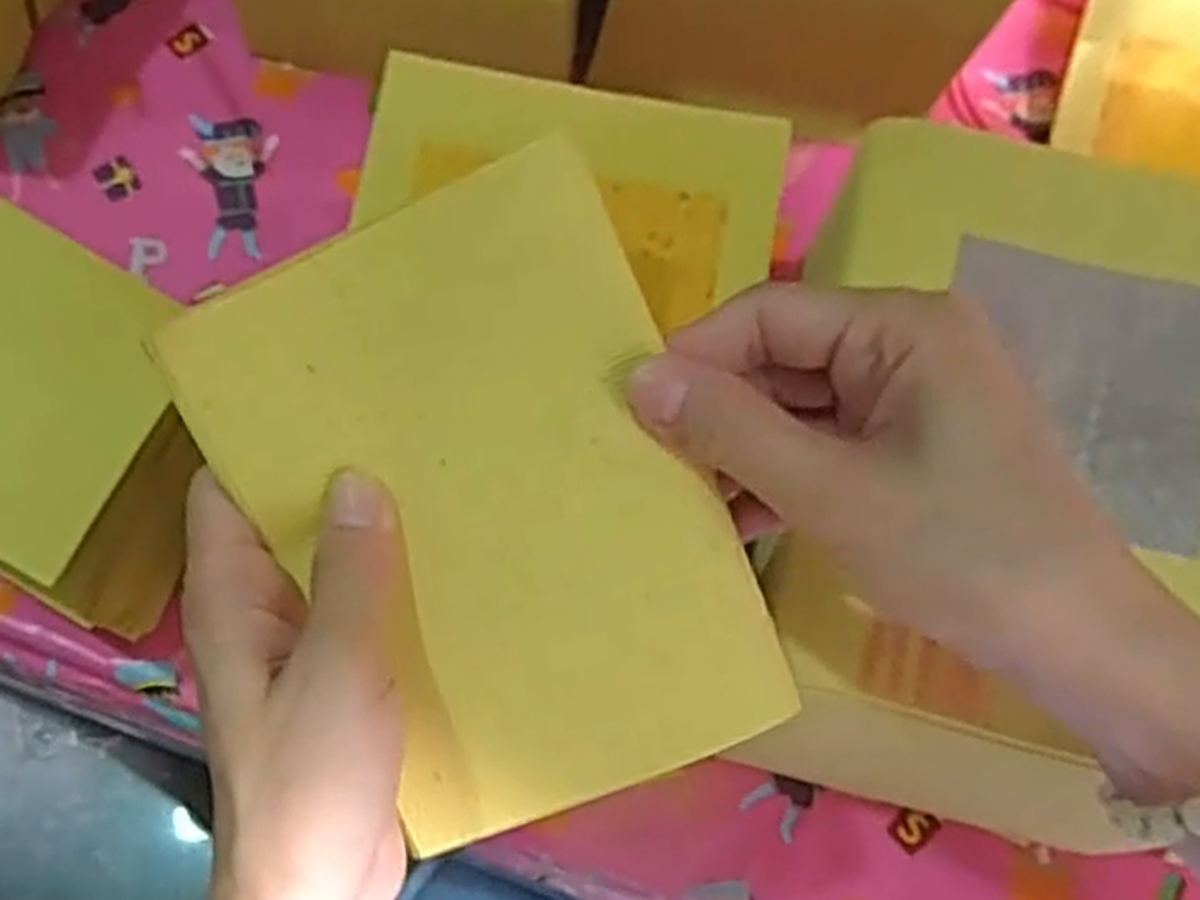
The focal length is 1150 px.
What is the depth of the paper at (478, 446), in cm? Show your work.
Opposite edges: (354, 229), (624, 790)
Real size: about 16.3 cm
Size in the image = sqrt((624 - 354)^2 + (790 - 229)^2) = 623 px
Depth = focal length * real size / size in the image = 1150 * 16.3 / 623 = 30.1 cm
